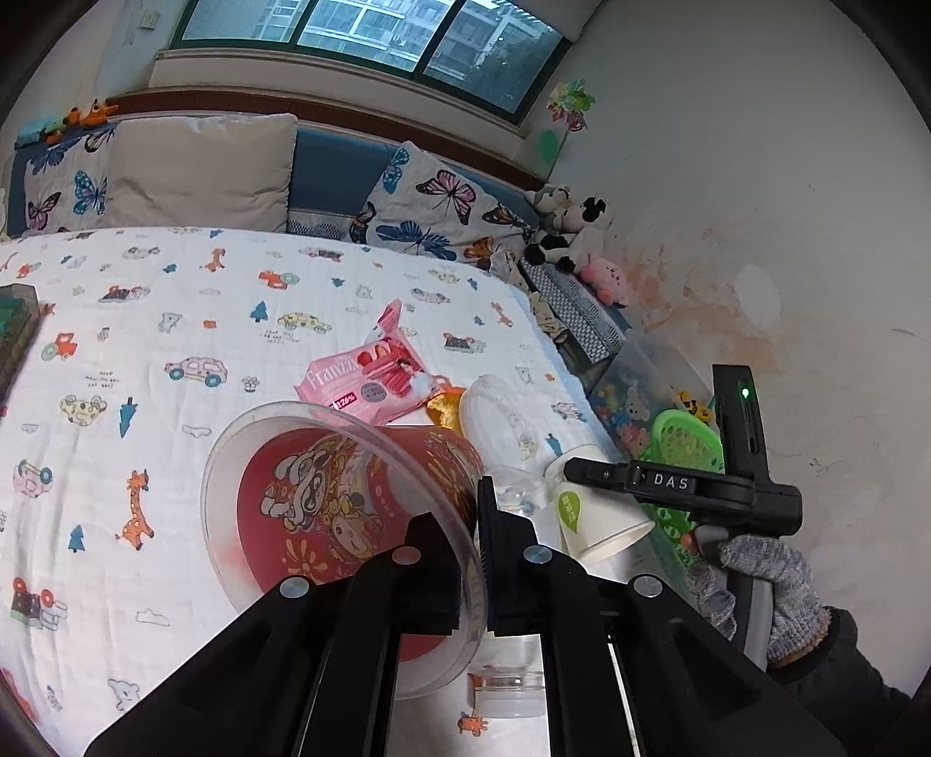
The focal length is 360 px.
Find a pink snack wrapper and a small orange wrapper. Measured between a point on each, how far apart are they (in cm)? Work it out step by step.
Pink snack wrapper: at (373, 379), depth ≈ 26.0 cm
Small orange wrapper: at (446, 408), depth ≈ 29.0 cm
Difference across the image ≈ 5.7 cm
Depth difference = 29.0 − 26.0 = 3.0 cm
Distance = √(difference across the image² + depth difference²) = √(5.7² + 3.0²) = 6.4 cm
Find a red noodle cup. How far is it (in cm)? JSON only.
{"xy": [344, 507], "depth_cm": 13.7}
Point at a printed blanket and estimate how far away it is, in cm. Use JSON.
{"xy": [175, 350], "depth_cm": 21.8}
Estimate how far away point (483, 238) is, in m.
1.128
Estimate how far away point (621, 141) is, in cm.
113.6
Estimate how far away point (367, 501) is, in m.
0.141
